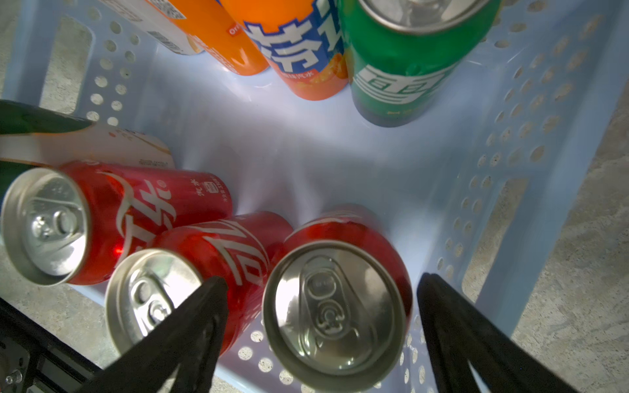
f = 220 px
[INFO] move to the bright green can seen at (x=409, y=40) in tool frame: right: 3 cm, then up: 10 cm, then forward: 4 cm
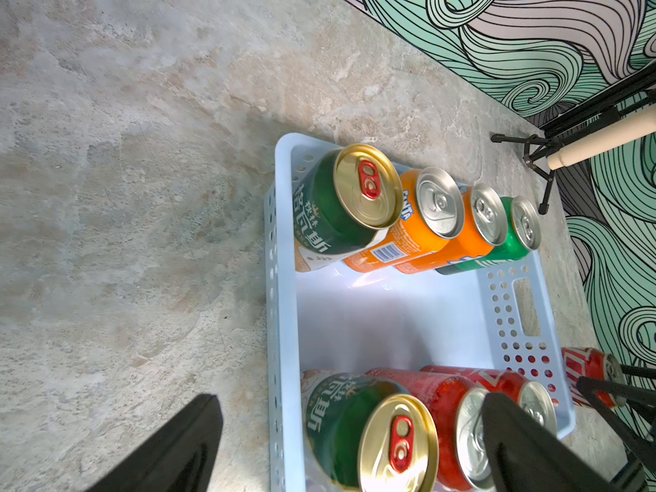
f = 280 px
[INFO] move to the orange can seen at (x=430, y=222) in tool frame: right: 6 cm, then up: 1 cm, then forward: 13 cm
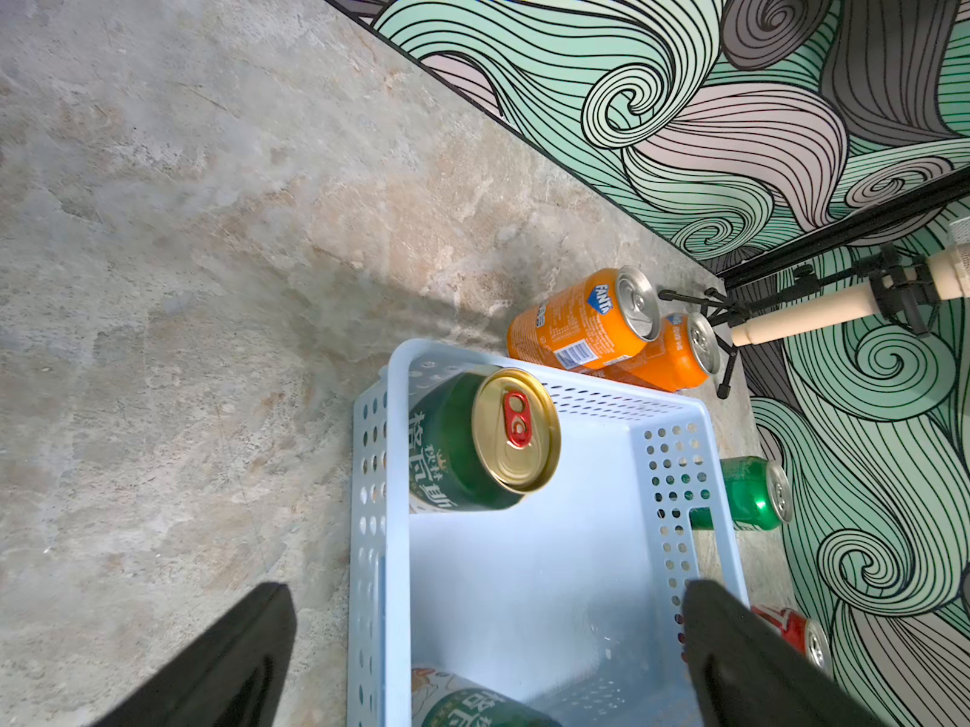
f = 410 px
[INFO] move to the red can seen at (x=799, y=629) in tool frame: right: 27 cm, then down: 26 cm, then forward: 16 cm
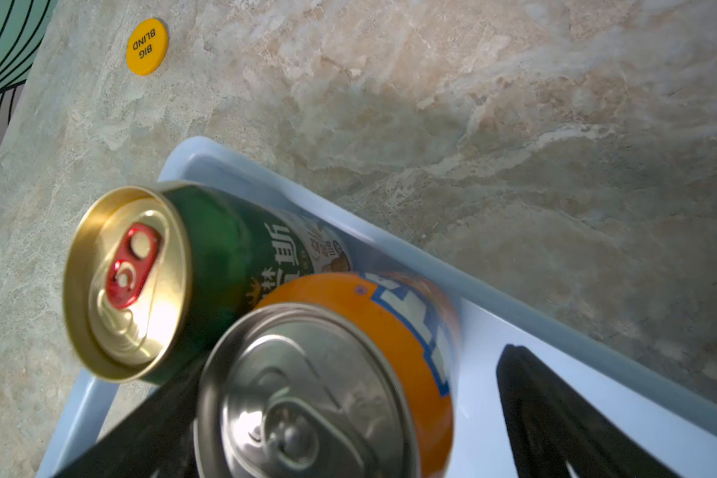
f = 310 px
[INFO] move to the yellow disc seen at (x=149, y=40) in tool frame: left: 20 cm, then up: 11 cm, then forward: 27 cm
